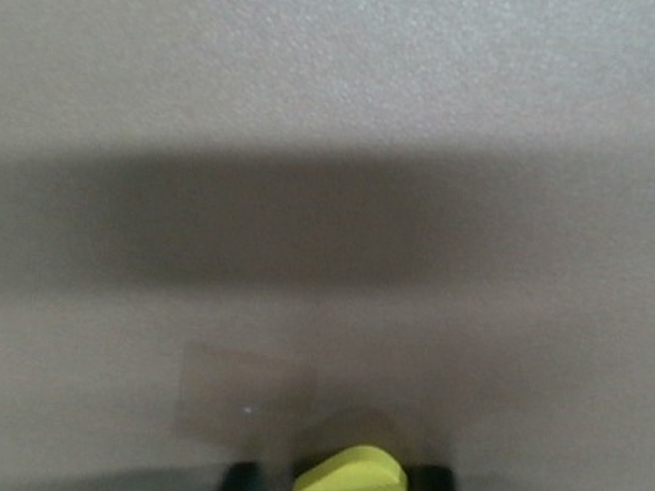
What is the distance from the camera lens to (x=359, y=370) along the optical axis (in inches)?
5.92

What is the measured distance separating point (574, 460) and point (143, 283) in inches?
4.08

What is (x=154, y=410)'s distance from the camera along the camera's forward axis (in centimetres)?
15.7

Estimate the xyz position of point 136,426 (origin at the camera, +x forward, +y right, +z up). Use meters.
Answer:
(0.158, -0.043, -0.041)

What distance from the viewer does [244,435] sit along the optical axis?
0.512ft

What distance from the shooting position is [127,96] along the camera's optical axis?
0.472 feet

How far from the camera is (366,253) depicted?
0.477 feet

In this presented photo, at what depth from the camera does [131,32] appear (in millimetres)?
142

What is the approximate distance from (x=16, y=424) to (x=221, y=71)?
0.092 metres

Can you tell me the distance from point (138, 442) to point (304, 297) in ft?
0.169

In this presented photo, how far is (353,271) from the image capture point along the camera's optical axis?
0.480 feet

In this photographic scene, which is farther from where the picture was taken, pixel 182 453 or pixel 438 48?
pixel 182 453

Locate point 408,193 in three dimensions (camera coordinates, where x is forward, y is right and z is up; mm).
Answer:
(142, 17, 11)

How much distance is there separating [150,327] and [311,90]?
62mm

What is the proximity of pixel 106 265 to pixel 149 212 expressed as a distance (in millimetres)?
15

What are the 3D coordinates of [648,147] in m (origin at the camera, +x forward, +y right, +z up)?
(0.136, 0.066, 0.020)

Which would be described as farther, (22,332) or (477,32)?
(22,332)

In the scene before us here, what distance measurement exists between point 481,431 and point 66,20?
12.3 centimetres

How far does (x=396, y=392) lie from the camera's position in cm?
15.1

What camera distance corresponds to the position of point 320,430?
0.154 meters
